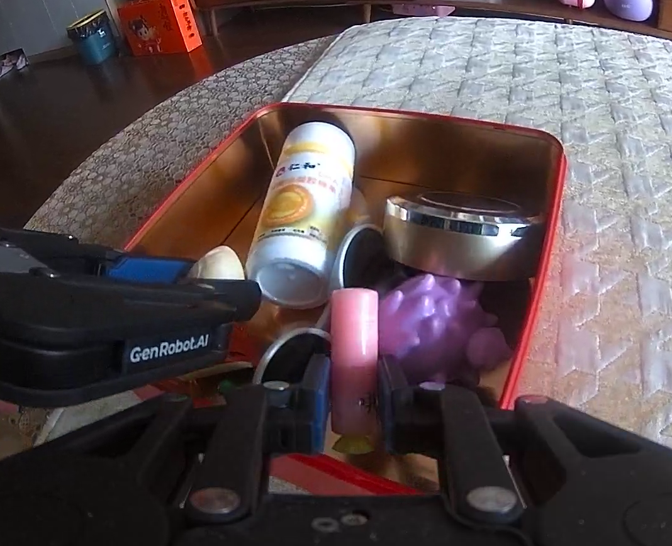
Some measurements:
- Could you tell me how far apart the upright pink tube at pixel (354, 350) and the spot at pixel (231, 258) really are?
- 0.100 metres
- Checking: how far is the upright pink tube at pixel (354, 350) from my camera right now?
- 0.130 metres
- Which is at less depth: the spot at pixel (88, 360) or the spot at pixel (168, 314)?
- The spot at pixel (88, 360)
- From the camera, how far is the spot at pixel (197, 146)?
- 0.396 metres
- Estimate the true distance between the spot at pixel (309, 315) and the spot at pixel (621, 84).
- 0.336 metres
